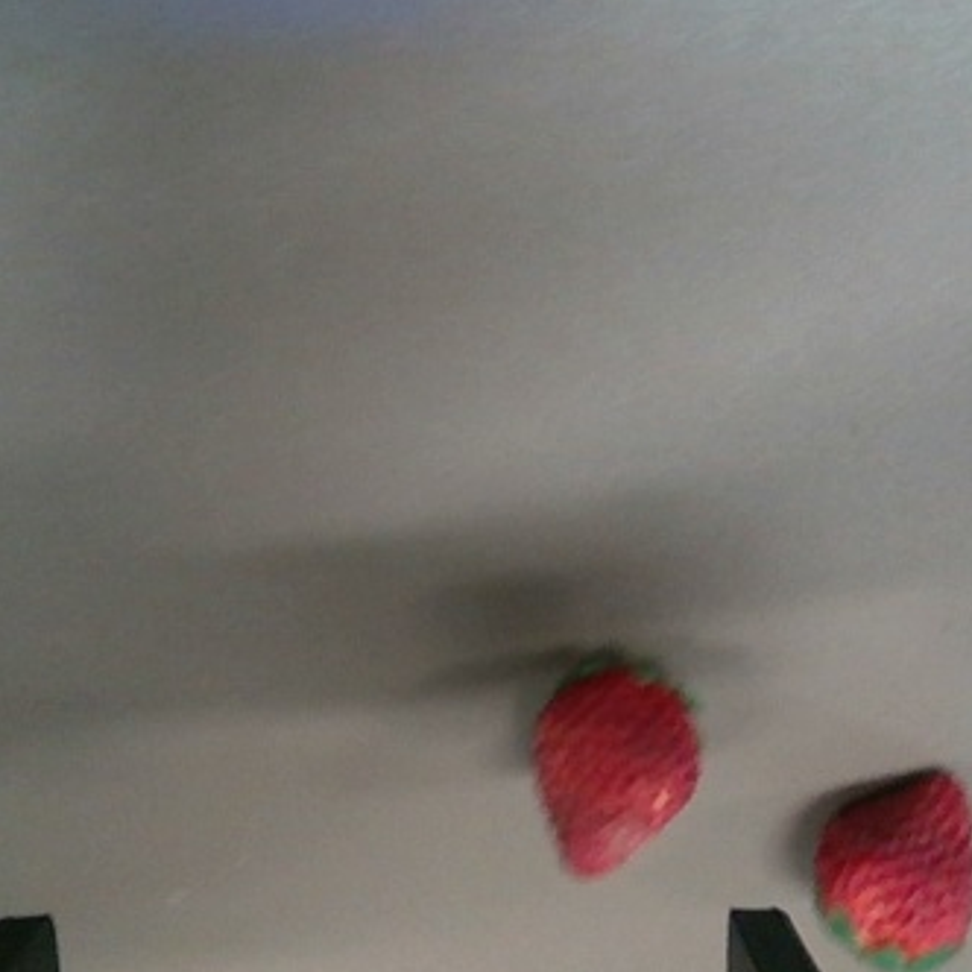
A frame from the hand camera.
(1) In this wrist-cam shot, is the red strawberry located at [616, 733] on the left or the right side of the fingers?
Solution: From what I can see, right.
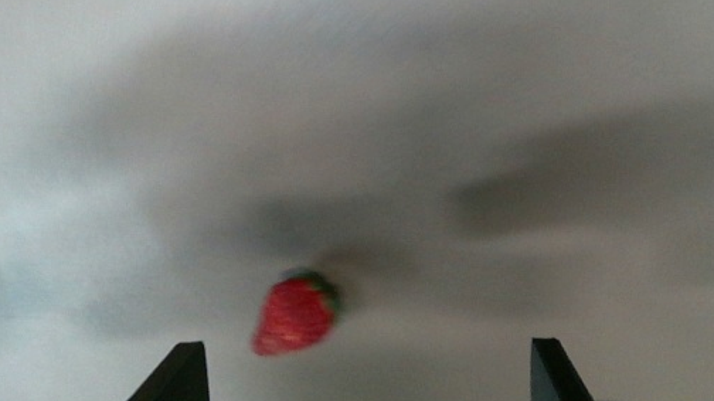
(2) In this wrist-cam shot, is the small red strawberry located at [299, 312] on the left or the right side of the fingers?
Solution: From what I can see, left.
